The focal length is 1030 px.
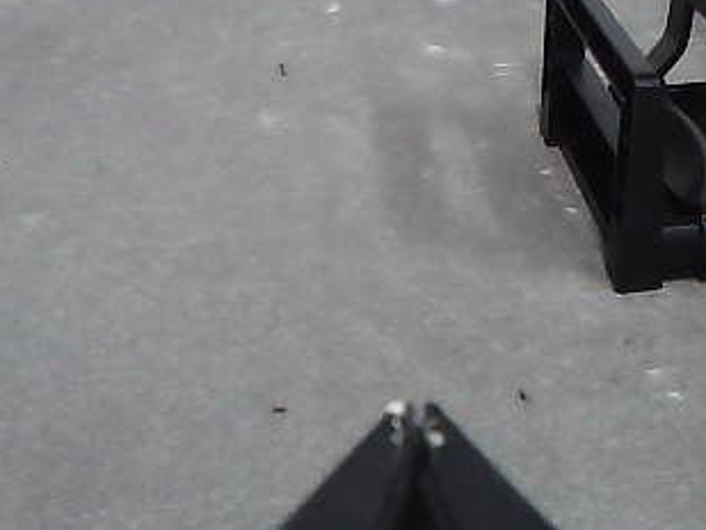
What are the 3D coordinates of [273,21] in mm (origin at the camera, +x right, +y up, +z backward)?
(-43, 132, -563)

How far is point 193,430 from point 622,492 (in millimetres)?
124

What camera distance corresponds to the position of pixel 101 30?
0.565 m

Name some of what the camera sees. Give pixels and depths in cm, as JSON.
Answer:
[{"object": "bare table", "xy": [122, 252], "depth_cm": 38.9}]

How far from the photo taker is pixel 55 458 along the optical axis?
1.002 feet

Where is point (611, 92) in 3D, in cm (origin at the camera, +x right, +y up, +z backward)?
(9.4, 6.3, -37.3)

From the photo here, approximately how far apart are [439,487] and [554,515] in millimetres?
180

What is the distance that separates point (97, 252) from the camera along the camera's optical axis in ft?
1.279

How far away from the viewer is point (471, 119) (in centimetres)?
45.6

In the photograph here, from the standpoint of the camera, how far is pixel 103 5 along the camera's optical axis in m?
0.598

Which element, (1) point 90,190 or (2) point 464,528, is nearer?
(2) point 464,528

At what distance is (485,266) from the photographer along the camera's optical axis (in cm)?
36.7

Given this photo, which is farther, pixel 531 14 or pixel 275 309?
pixel 531 14

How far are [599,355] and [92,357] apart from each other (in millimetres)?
162

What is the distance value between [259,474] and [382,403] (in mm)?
43

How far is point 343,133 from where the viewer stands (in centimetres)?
45.3

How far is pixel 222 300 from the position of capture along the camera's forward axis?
1.184ft

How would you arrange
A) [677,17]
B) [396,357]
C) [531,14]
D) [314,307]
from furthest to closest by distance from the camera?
1. [531,14]
2. [677,17]
3. [314,307]
4. [396,357]
